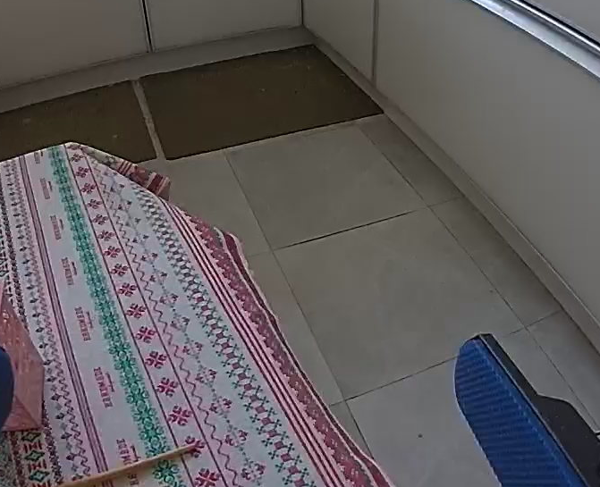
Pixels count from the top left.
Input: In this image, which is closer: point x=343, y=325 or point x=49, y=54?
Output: Point x=343, y=325
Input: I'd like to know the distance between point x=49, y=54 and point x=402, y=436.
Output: ~1.158 m
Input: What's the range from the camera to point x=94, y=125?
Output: ~1.212 m
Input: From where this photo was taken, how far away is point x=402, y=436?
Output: ~0.678 m
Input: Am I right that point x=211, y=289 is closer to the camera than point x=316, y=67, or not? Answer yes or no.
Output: Yes
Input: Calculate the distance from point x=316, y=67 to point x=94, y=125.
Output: ~0.582 m
